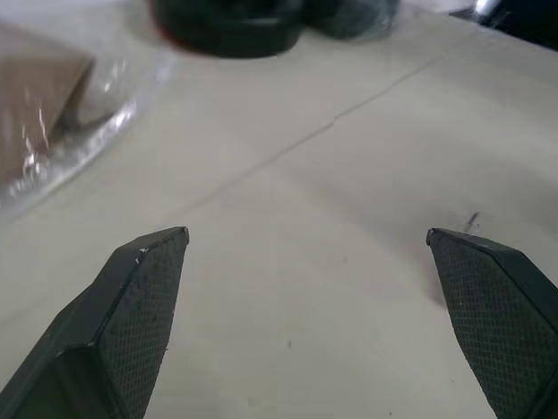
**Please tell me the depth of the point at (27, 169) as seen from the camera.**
227mm

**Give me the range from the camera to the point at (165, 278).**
83mm

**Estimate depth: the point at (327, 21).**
476mm

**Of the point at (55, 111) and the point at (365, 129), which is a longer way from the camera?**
the point at (365, 129)

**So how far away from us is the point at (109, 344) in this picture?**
59mm

